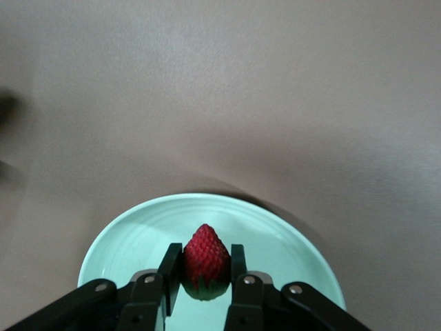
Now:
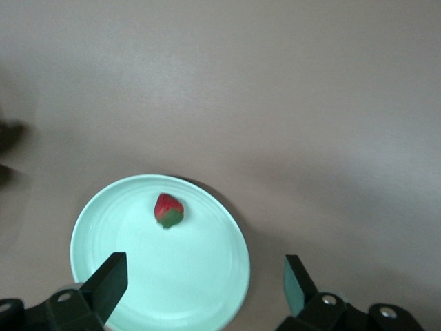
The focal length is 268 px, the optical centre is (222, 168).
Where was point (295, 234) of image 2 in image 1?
[408, 294]
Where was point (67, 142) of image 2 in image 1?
[79, 128]
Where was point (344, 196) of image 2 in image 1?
out of view
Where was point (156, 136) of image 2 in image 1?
[214, 131]
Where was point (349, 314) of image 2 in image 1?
on the gripper
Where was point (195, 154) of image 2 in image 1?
[272, 163]
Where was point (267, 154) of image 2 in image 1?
[386, 174]
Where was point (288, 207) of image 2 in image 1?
[404, 255]
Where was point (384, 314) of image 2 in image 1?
on the gripper
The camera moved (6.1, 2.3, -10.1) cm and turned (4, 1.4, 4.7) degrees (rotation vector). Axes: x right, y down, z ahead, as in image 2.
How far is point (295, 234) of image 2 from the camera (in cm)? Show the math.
Match in image 1: (408, 294)
Lens distortion: small
Without the rotation = (408, 294) rotated by (-4, -1.4, -4.7) degrees = (415, 299)
Disparity in x = 415 - 295 = 120 px
Pixels from centre = 415 - 222 = 193 px
Depth = (focal length * move right - pixels from centre * move ahead) / disparity = (268 * 6.1 - 193 * (-10.1)) / 120 = (1634.8 - (-1949.3)) / 120 = 3584.1 / 120 = 29.9 cm
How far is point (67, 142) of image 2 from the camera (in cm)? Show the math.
Match in image 1: (79, 128)
Lens distortion: small
Without the rotation = (79, 128) rotated by (-4, -1.4, -4.7) degrees = (69, 159)
Disparity in y = 159 - 142 = 17 px
Pixels from centre = 159 - 168 = -9 px
Depth = (focal length * move down - pixels from centre * move ahead) / disparity = (268 * 2.3 - (-9) * (-10.1)) / 17 = (616.4 - 90.9) / 17 = 525.5 / 17 = 30.9 cm
